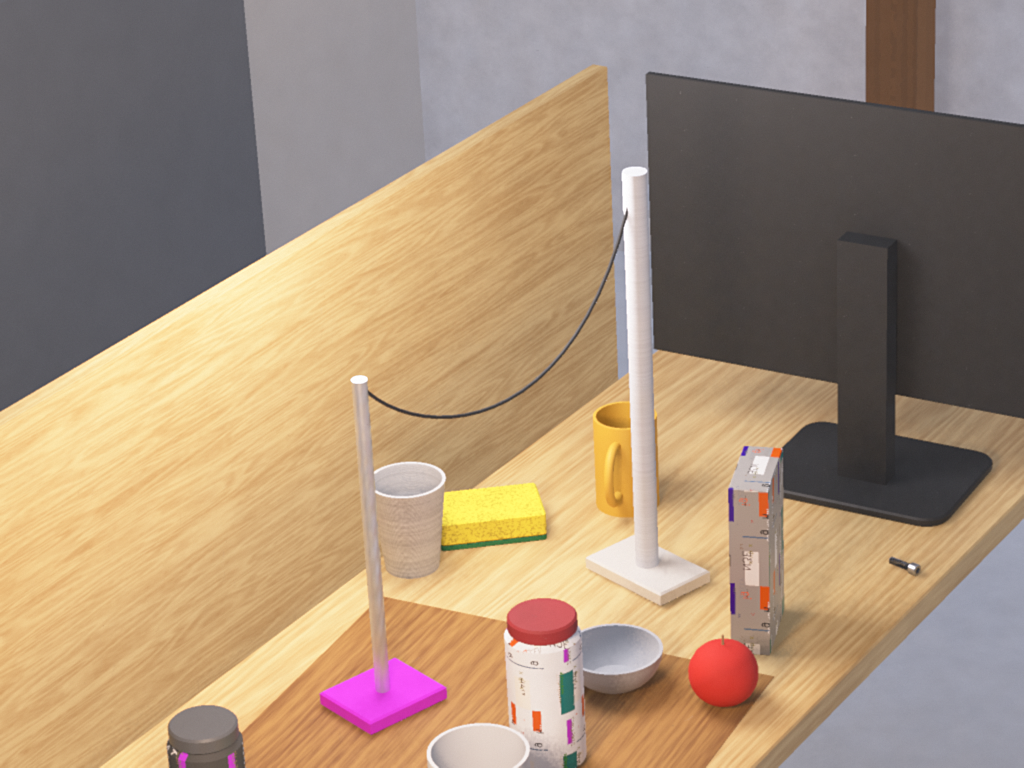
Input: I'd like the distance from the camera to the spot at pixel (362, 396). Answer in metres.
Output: 2.67m.
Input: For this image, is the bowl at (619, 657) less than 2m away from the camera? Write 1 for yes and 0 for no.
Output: 0
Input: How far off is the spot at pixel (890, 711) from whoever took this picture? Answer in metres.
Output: 4.05m.
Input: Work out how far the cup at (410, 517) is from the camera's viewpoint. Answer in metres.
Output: 2.99m.
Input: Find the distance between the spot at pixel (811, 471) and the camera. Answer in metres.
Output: 3.18m.
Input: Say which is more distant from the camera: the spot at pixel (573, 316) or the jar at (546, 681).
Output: The spot at pixel (573, 316).
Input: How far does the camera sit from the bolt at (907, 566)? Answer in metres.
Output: 2.99m.
